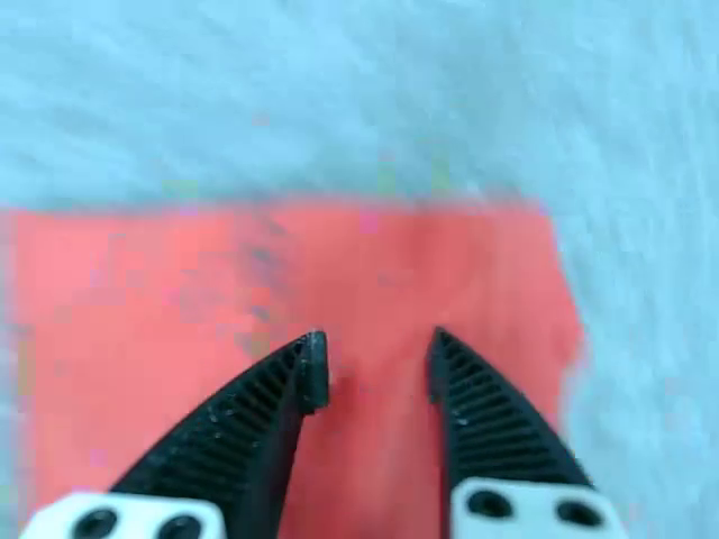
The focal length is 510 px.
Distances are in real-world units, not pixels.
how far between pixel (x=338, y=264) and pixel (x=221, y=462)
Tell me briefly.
About 91 mm.
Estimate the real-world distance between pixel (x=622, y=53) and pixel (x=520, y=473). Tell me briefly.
Roughly 191 mm.
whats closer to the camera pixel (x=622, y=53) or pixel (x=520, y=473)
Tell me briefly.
Going with pixel (x=520, y=473).
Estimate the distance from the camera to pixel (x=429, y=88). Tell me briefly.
Depth: 186 mm.
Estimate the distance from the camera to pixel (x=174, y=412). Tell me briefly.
155 mm, roughly.
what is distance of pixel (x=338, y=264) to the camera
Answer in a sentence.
I'd say 170 mm.
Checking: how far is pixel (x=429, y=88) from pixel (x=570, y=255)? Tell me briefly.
About 82 mm.
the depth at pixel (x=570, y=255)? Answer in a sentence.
Pixel (x=570, y=255) sits about 193 mm away.
